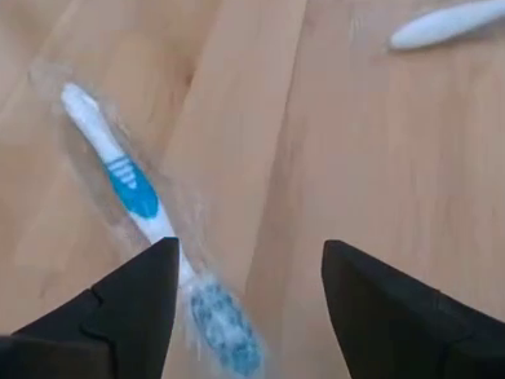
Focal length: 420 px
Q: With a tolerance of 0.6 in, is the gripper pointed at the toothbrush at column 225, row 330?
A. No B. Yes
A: A. No
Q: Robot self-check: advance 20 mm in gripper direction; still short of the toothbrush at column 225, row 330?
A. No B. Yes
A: A. No
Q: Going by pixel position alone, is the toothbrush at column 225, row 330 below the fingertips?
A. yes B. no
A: A. yes
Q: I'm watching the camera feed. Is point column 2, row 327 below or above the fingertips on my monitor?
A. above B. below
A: B. below
